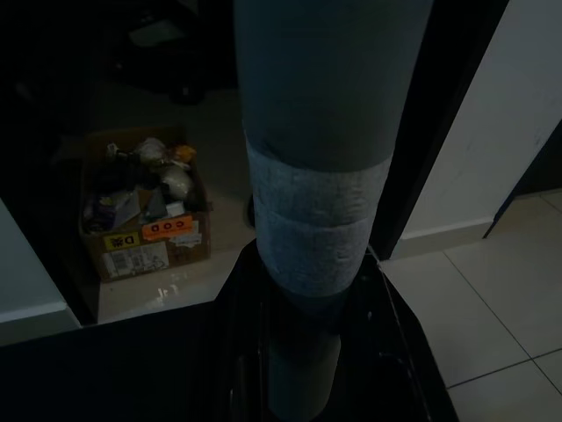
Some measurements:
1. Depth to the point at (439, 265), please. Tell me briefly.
Depth: 103.1 centimetres.
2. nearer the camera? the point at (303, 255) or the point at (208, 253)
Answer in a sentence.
The closer one is the point at (303, 255).
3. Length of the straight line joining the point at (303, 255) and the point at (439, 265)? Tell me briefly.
roughly 107.4 centimetres
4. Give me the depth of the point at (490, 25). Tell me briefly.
Roughly 62.0 centimetres from the viewpoint.
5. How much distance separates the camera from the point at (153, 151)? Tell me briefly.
About 101.7 centimetres from the camera.
